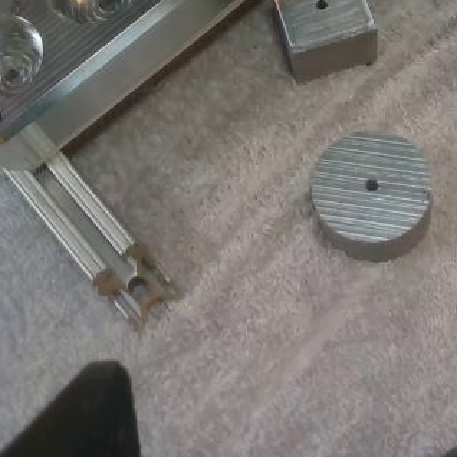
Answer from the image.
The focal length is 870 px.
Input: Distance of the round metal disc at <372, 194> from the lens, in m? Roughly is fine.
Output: About 0.36 meters.
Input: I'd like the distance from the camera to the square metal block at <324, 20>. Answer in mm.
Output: 388 millimeters or so.
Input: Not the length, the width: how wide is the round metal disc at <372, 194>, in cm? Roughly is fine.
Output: I'd estimate 5 centimeters.
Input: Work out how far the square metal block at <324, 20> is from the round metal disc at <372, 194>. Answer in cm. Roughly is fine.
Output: That's roughly 8 centimeters.
